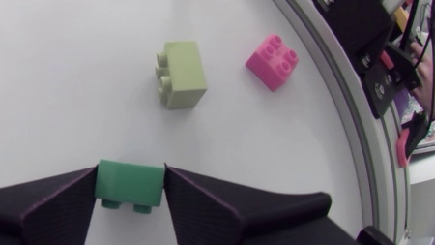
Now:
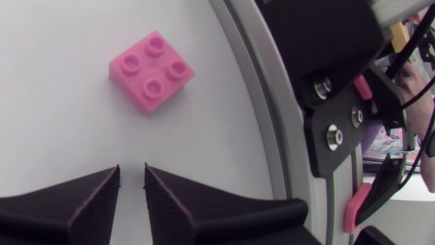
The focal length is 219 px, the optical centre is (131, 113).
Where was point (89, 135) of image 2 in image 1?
[243, 107]
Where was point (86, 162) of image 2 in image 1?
[245, 127]
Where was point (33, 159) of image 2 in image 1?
[204, 130]
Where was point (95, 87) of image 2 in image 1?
[238, 73]
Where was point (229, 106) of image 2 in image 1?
[314, 84]
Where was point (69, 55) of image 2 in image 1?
[214, 51]
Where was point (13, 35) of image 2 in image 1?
[160, 34]
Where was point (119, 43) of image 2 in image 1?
[244, 43]
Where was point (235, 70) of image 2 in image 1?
[310, 60]
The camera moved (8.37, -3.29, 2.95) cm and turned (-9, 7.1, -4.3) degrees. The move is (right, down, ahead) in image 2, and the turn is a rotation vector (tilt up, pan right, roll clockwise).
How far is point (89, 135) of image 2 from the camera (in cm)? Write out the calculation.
Same point in image 1: (243, 107)
Lens distortion: too large to triangulate
Estimated depth ~ 11.6 cm
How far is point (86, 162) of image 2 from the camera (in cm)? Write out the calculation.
Same point in image 1: (245, 127)
Lens distortion: too large to triangulate
Estimated depth ~ 11.4 cm
